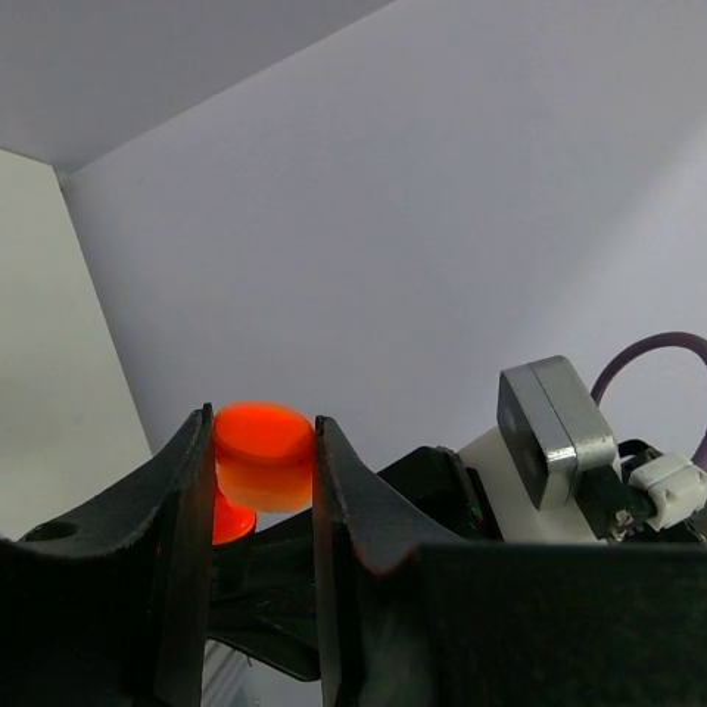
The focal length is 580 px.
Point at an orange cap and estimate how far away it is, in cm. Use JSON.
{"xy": [262, 438], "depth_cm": 13.6}
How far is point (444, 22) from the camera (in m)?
0.71
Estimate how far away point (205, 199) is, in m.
0.82
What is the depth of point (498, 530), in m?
0.22
